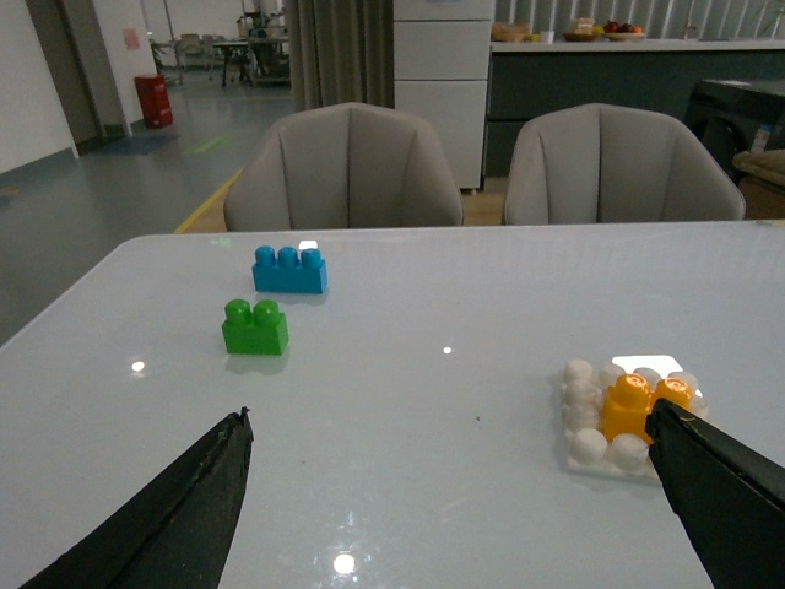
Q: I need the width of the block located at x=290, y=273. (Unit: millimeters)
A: approximately 63 mm
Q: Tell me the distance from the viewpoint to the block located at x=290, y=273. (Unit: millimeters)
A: approximately 662 mm
